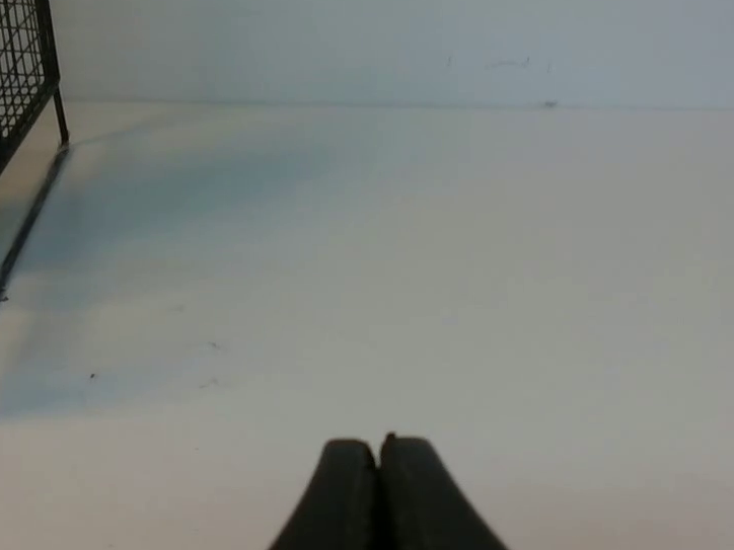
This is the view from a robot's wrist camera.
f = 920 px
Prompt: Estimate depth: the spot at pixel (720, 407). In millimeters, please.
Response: About 381 mm.

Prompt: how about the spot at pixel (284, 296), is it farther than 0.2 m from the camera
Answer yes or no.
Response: Yes.

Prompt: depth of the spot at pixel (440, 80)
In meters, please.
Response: About 0.578 m.

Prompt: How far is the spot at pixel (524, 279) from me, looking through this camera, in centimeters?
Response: About 44.3 cm.

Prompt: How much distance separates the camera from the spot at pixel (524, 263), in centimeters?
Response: About 45.4 cm.

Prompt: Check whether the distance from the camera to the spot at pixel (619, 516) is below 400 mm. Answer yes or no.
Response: Yes.

